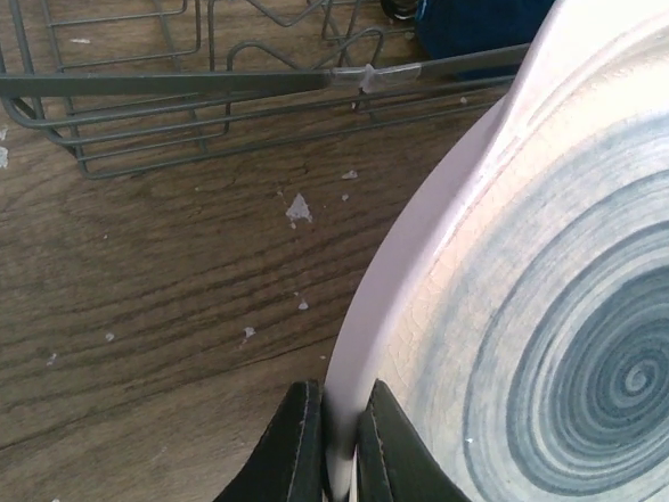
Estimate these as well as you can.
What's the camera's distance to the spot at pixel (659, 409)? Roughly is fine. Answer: 137mm
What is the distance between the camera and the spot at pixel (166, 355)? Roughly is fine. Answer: 226mm
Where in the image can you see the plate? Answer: (561, 344)
